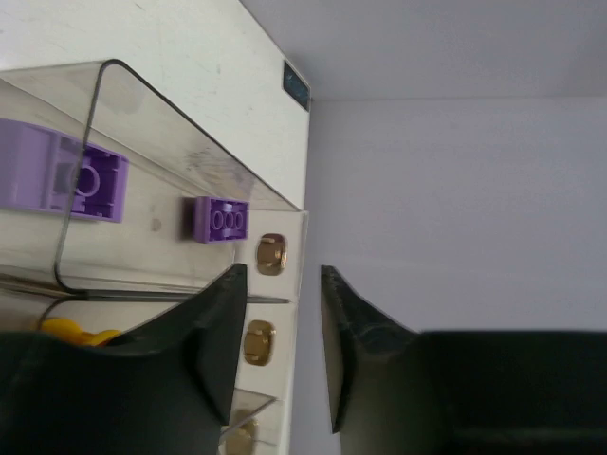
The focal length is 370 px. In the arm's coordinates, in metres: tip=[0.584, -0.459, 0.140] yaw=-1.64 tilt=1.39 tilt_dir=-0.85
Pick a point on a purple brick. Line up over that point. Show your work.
Purple brick: pixel (220, 218)
Going straight down, the gripper lands at: (71, 259)
Offset right in the image ≈ 0.101 m
Offset up in the image ≈ 0.012 m
Image right, in the arm's axes = (cos(yaw), sin(yaw)) = (cos(-1.64), sin(-1.64)) = (-0.069, -0.998)
Image up, in the arm's axes = (-sin(yaw), cos(yaw)) = (0.998, -0.069)
Move = offset right × image right + offset up × image up = 0.101 × (-0.069, -0.998) + 0.012 × (0.998, -0.069) = (0.005, -0.102) m
Goal = tip + move = (0.584, -0.459) + (0.005, -0.102) = (0.589, -0.561) m
Distance to move = √(0.005² + (-0.102)²) = 0.102 m
Lined up before moving (within 0.02 m)? 0.102 ≥ 0.02, so no
